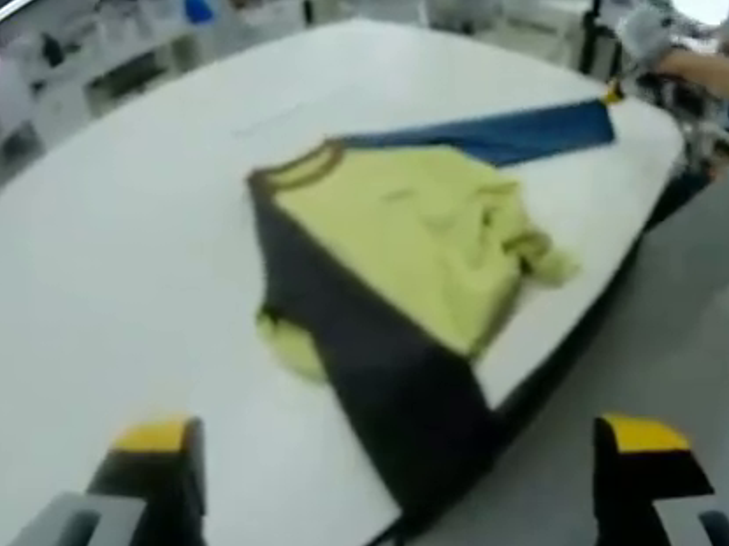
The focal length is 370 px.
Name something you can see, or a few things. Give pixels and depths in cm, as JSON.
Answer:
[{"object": "garment", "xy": [401, 269], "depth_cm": 34.7}]

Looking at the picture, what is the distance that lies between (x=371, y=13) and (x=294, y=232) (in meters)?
2.40

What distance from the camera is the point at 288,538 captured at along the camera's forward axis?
206mm

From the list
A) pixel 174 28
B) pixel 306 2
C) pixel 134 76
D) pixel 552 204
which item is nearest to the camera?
pixel 552 204

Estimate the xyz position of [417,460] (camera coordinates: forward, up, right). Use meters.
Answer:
(0.226, -0.126, 0.033)

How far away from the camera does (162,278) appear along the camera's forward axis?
1.235 feet

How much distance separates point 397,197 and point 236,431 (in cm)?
29.5

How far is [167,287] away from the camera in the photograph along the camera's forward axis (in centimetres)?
36.8

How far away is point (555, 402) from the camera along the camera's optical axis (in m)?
0.26

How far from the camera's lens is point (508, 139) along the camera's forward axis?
494 mm

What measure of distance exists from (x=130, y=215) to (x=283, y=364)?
0.36m

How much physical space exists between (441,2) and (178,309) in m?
3.79

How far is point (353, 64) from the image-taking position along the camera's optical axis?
775 millimetres

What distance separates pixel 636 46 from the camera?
335 mm

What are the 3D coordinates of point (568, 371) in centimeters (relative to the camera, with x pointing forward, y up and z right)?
(27.3, -8.4, 17.0)

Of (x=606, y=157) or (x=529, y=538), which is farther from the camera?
(x=606, y=157)

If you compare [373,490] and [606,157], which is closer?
[373,490]

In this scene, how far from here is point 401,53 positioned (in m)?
0.81
